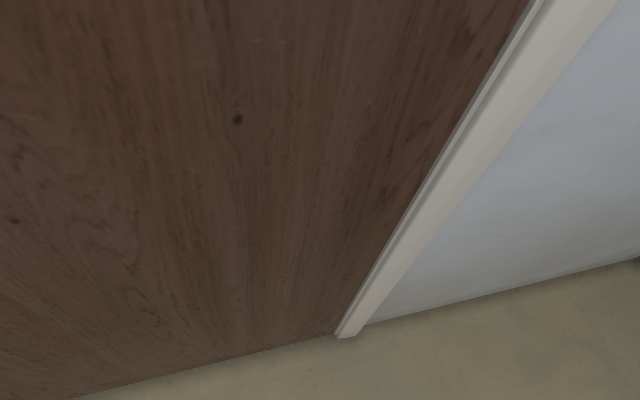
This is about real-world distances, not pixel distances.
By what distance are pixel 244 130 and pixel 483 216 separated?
0.442m

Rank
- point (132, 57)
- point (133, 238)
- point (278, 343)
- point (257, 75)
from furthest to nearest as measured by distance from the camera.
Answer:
point (278, 343), point (133, 238), point (257, 75), point (132, 57)

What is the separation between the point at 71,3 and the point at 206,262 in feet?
1.108

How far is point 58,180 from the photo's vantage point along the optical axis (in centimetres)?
30.8

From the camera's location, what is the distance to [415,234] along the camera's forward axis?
0.558m

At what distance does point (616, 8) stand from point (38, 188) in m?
0.467

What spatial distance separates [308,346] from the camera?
1013 millimetres

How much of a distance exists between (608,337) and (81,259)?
1.305m

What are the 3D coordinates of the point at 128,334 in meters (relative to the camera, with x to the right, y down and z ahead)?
(-0.299, 0.210, 0.634)

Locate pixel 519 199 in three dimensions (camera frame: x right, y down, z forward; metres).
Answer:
(0.295, -0.001, 0.602)

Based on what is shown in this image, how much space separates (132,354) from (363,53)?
0.689 meters

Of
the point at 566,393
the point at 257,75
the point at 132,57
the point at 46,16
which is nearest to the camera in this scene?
the point at 46,16

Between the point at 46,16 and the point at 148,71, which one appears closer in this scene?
the point at 46,16

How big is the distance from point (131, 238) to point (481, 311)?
0.994 meters

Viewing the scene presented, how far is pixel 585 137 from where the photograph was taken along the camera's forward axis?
488mm

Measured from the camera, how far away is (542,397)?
1019 mm

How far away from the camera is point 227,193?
381 mm

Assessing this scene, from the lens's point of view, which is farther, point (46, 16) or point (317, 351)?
point (317, 351)

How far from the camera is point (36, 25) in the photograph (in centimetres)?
20.9

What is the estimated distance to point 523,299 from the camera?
3.796 ft

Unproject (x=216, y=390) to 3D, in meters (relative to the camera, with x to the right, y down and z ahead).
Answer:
(-0.238, 0.438, 0.934)

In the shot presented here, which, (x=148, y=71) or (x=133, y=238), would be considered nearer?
(x=148, y=71)

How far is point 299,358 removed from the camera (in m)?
0.995
